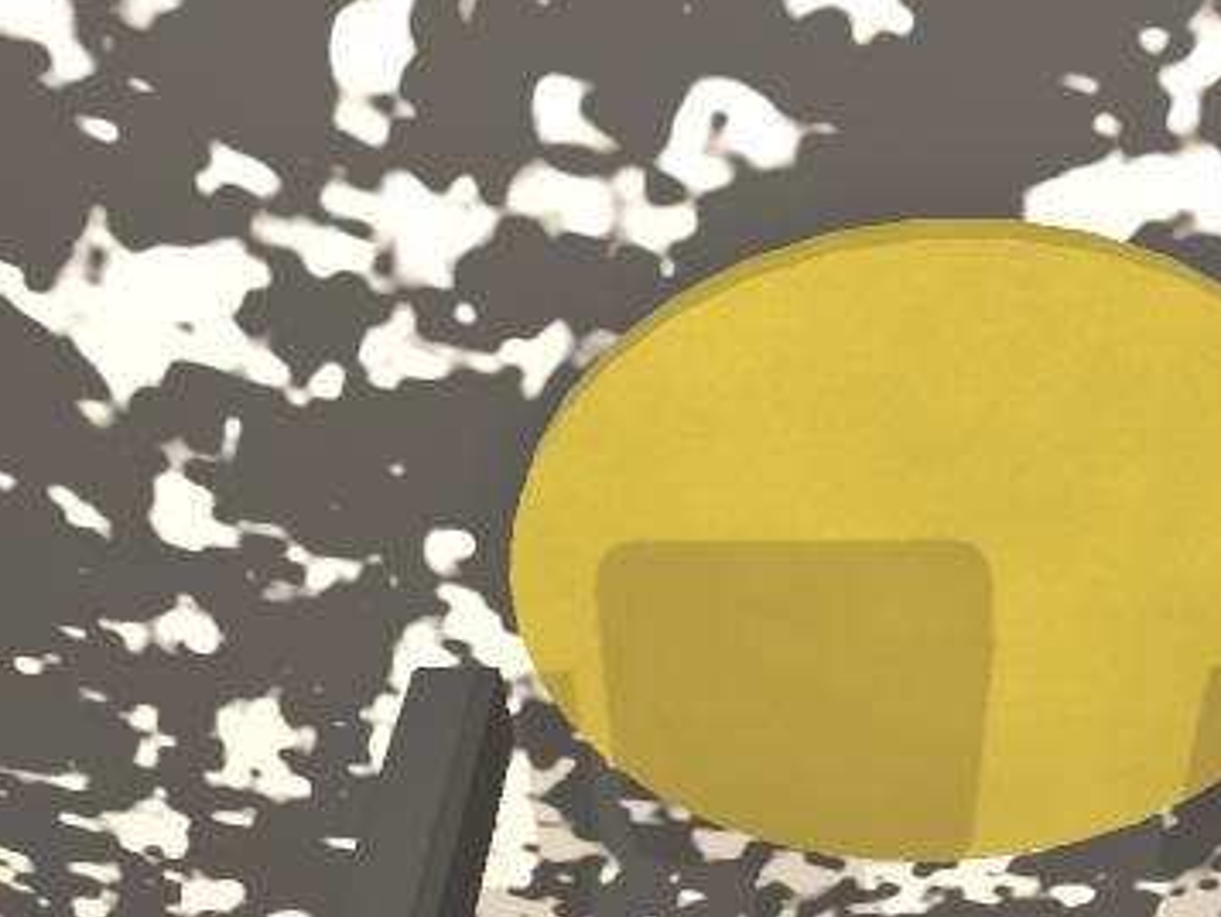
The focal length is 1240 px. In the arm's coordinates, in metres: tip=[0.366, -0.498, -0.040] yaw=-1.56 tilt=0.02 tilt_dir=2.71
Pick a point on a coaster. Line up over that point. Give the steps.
Coaster: at (942, 542)
Where the gripper would land: (897, 498)
Error right in the picture ≈ 0.005 m
Error up in the picture ≈ -0.007 m
Picture right, in the arm's axes = (cos(yaw), sin(yaw)) = (cos(-1.56), sin(-1.56)) = (0.011, -1.000)
Picture up, in the arm's axes = (-sin(yaw), cos(yaw)) = (1.000, 0.011)
Move = error right × picture right + error up × picture up = 0.005 × (0.011, -1.000) + (-0.007) × (1.000, 0.011) = (-0.007, -0.005) m
Goal = tip + move = (0.366, -0.498) + (-0.007, -0.005) = (0.359, -0.503) m
Distance to move = √((-0.007)² + (-0.005)²) = 0.009 m
Lined up before moving (within 0.02 m)? 0.009 < 0.02, so yes
